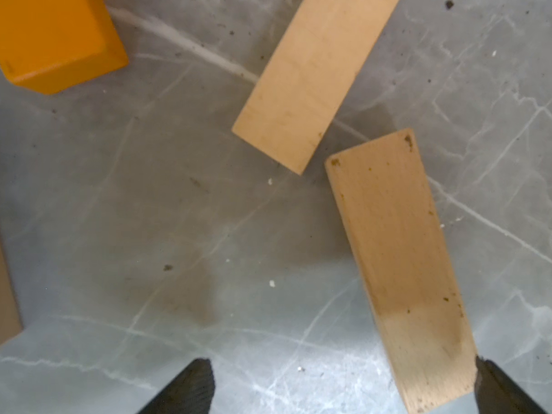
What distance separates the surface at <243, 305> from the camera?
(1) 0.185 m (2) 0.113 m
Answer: 2
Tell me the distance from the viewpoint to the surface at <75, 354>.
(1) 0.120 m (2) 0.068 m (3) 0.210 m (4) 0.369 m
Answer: 1
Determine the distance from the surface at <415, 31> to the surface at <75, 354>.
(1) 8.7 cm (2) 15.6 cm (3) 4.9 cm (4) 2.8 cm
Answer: 2
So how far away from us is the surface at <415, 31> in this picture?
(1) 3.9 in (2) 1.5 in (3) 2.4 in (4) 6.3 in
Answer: 1
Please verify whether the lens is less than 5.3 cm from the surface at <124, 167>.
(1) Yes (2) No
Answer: 2
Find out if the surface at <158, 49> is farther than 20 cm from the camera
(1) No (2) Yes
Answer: 1
